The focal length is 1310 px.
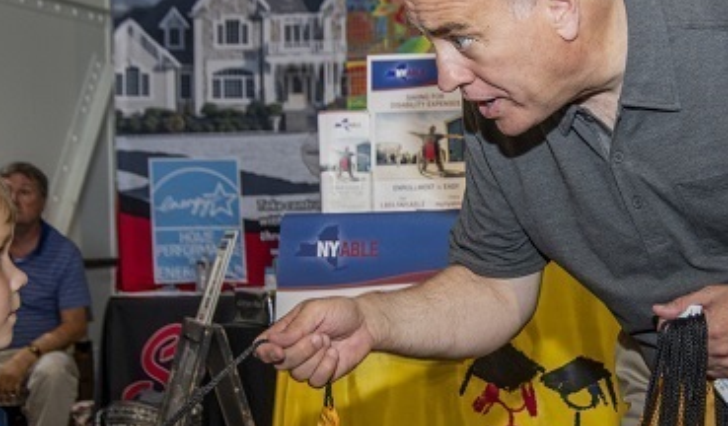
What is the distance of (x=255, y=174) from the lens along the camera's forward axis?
283 inches

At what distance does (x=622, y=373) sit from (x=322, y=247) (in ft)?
3.97

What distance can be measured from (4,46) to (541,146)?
5.65m

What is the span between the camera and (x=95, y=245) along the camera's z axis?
7.87 m

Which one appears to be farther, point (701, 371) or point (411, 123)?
point (411, 123)

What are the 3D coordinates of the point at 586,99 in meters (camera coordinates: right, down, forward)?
(0.36, -0.18, 2.11)

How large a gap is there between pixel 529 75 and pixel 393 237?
1678mm

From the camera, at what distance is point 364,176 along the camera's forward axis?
3781 mm

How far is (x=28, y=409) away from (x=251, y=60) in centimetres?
247

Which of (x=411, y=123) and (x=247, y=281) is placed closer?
(x=411, y=123)

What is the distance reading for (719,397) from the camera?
1.97 meters

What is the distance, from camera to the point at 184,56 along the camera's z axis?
23.9 feet

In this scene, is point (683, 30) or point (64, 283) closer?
point (683, 30)

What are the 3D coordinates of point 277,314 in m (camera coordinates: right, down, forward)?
(-0.24, 0.28, 3.66)

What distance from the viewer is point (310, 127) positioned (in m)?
7.15

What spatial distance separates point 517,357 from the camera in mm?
3471

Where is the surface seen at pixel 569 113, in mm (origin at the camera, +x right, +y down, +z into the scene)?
(331, -161, 2120)

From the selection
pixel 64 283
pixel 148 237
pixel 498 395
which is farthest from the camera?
pixel 148 237

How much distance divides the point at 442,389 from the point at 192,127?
4036 mm

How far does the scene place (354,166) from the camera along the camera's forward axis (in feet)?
12.4

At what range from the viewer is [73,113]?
306 inches

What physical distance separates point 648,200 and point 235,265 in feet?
16.9

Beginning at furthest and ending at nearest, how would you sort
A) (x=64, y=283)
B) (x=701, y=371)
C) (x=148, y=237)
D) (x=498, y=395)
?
(x=148, y=237)
(x=64, y=283)
(x=498, y=395)
(x=701, y=371)
